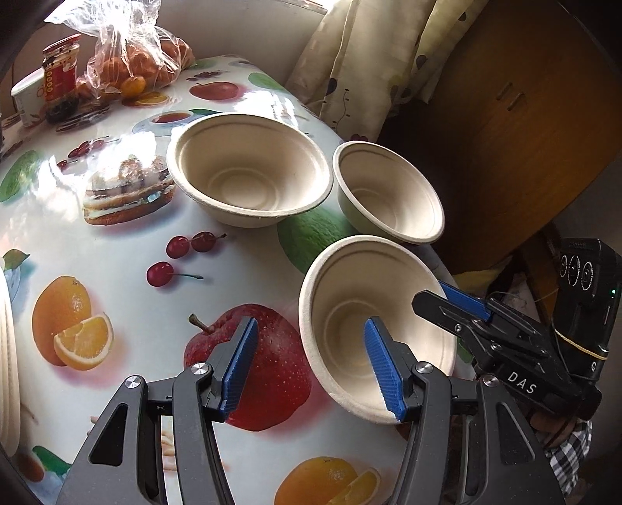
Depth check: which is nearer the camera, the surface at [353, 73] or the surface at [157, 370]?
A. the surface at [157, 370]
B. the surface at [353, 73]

A

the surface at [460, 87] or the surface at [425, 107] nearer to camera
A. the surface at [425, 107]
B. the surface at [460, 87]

B

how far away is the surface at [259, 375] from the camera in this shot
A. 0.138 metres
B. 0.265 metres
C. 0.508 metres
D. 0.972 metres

A

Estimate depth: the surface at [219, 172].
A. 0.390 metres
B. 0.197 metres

B

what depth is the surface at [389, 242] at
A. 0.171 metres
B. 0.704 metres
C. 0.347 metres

A

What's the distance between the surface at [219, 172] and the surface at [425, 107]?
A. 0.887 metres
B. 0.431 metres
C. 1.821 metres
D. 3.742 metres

A

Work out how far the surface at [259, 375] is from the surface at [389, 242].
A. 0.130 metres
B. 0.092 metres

A

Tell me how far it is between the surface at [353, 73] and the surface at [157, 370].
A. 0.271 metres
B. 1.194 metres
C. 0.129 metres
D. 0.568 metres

D

